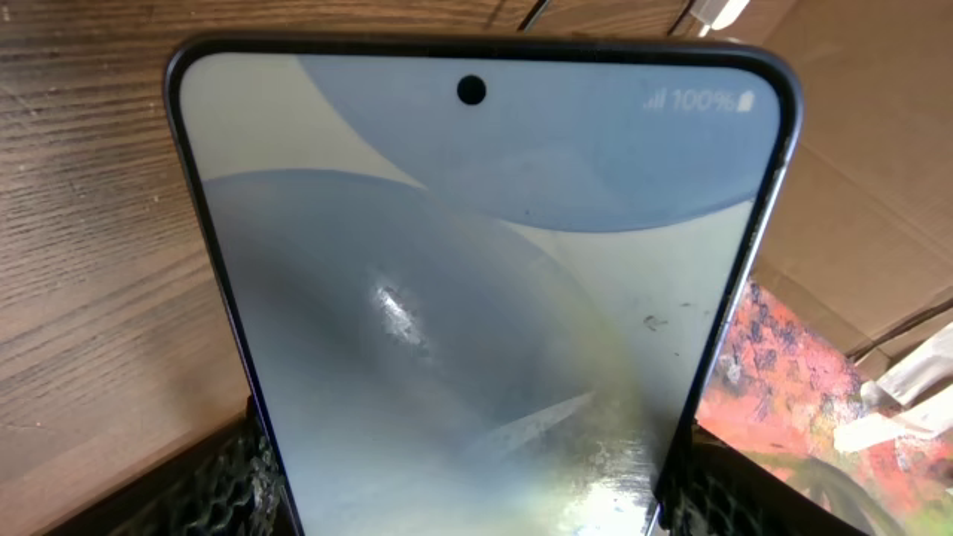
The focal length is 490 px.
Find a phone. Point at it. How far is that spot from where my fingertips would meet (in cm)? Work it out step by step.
Where the fingertips would meet: at (472, 439), depth ≈ 9.5 cm
Phone: at (481, 200), depth ≈ 6.3 cm
Ahead = object depth − fingertip depth = 6.3 − 9.5 = -3.2 cm
Right of the fingertips ≈ 0.1 cm
Down from the fingertips ≈ -4.3 cm
Straight-line distance = √(ahead² + right² + down²) = √((-3.2)² + 0.1² + (-4.3)²) = 5.4 cm
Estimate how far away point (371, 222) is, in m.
0.065
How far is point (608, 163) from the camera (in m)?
0.060
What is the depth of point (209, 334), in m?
0.249
